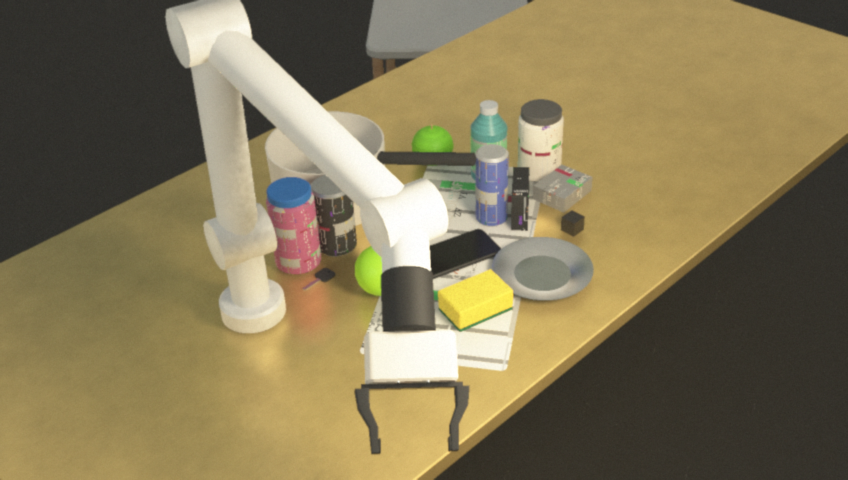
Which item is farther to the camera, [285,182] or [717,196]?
[717,196]

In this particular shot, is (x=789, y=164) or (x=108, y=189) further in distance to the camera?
(x=108, y=189)

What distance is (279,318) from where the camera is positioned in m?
1.540

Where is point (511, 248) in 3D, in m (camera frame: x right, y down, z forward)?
(0.140, 0.014, 1.648)

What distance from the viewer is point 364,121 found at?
1.794m

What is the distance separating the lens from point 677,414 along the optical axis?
2.279 meters

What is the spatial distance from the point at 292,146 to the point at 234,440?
626 millimetres

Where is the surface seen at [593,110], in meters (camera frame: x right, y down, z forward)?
(0.330, -0.252, 2.008)

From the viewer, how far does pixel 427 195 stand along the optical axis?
1222 mm

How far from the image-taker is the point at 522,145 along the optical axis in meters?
1.785

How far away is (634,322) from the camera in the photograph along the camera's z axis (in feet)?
8.275

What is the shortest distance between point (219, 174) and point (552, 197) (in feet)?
2.013

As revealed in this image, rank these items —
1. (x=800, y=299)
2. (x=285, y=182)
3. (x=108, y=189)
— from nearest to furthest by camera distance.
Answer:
1. (x=285, y=182)
2. (x=800, y=299)
3. (x=108, y=189)

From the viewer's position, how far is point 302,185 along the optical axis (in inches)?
62.15

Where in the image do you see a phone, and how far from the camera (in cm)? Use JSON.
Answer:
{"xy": [461, 252], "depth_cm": 165.3}

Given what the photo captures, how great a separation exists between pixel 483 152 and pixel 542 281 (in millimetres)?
230

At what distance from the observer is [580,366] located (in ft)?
7.900

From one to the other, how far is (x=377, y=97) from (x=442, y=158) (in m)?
0.474

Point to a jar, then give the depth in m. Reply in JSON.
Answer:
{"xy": [294, 225], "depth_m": 1.571}
